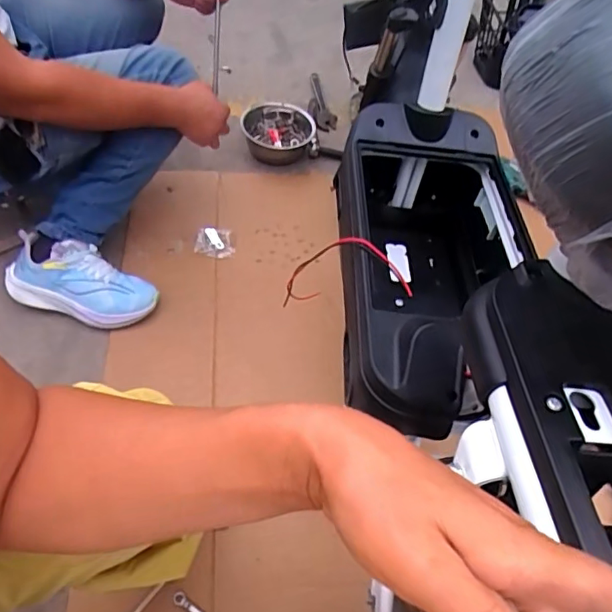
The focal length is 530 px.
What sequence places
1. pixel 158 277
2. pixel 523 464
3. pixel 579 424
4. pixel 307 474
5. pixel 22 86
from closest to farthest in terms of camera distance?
pixel 307 474
pixel 579 424
pixel 523 464
pixel 22 86
pixel 158 277

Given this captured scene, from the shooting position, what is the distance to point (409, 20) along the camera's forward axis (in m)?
0.840

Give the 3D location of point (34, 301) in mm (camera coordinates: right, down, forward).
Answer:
(-508, -9, 958)

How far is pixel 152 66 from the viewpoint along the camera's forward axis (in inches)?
34.10

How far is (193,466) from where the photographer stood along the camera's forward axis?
0.880 ft

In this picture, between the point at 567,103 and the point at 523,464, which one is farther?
the point at 523,464

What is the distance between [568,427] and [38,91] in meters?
0.760

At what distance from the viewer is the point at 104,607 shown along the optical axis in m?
0.713

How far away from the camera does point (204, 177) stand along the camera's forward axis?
1.231 meters

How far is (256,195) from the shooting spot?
122.5 centimetres

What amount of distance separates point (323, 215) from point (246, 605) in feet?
2.498

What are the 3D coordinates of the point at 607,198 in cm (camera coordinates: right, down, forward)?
(12.8, -4.6, 23.0)

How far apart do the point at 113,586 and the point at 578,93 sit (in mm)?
483

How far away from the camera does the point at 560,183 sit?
25.2 centimetres

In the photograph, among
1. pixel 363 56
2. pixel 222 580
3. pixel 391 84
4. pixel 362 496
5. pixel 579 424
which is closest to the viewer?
pixel 362 496

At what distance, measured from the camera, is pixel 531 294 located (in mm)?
393

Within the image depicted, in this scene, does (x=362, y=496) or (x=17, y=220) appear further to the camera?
(x=17, y=220)

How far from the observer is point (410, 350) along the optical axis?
0.547m

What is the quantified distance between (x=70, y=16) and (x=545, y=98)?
1.020 meters

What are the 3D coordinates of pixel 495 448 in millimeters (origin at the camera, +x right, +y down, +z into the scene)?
(126, 95, 364)

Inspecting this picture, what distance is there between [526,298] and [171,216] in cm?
89.9

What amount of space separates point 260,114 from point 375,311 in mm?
875

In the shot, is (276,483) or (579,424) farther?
(579,424)
